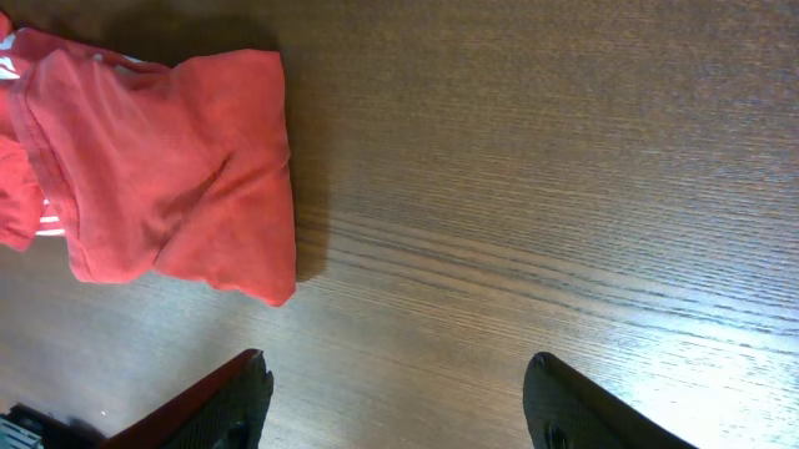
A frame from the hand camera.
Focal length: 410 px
How far ahead of the fingertips, along the approach axis, is the red cloth seen at (167, 185) (centimetres)? No need to be exact.
Answer:
16 centimeters
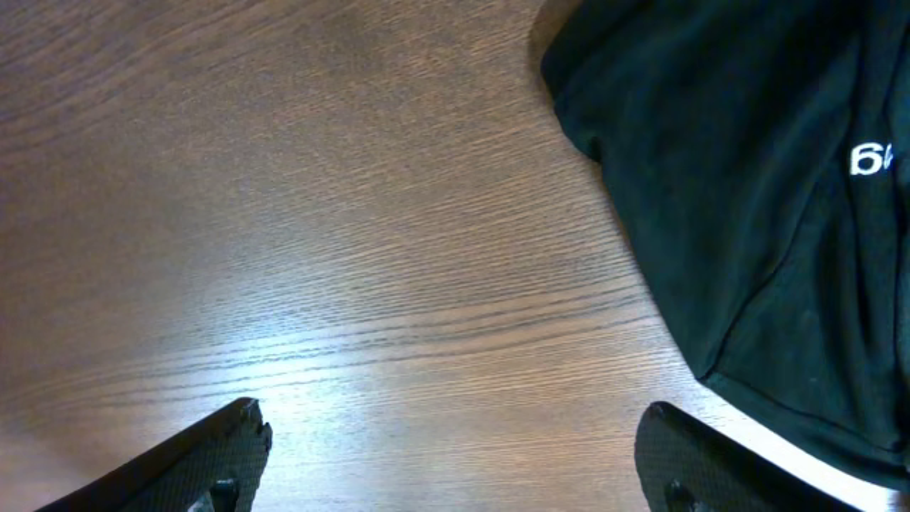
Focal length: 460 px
How far ahead of the fingertips, along the approach axis, is the black garment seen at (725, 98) (centimetres)? No need to be exact.
Answer:
9 centimeters
